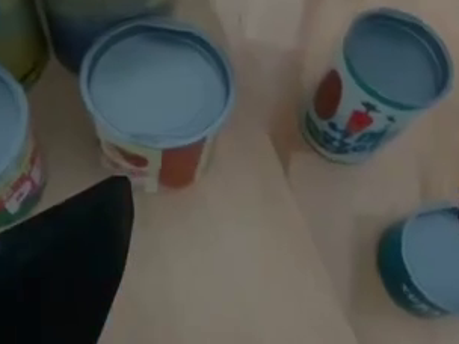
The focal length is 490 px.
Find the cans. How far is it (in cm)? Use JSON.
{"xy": [157, 91], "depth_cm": 20.7}
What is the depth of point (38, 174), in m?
0.211
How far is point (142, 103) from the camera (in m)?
0.203
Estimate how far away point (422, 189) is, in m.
0.331
